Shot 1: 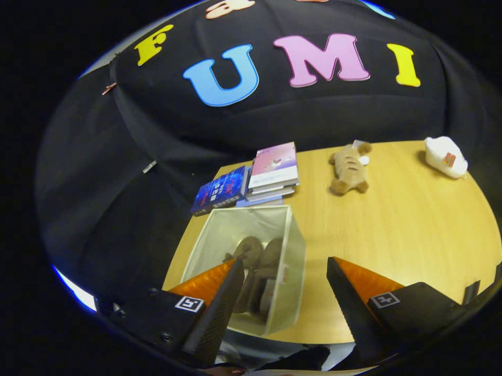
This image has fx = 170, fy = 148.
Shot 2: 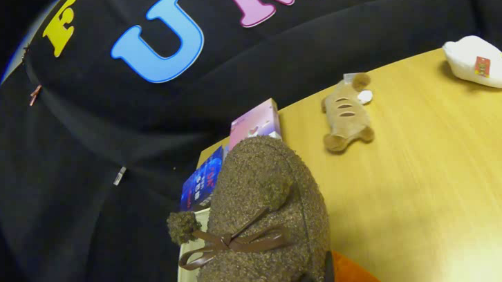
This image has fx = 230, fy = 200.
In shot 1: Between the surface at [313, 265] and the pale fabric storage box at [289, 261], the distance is 0.136 m.
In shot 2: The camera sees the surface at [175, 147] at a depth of 1.029 m.
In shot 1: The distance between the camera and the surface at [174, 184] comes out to 1.013 m.
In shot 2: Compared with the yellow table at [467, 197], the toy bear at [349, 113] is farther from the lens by 0.242 m.
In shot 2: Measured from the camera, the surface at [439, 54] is 0.494 m away.
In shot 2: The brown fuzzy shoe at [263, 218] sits 0.121 m from the camera.
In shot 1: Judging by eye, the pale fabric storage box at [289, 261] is 0.259 m from the camera.
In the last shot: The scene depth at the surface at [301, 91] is 0.781 m.
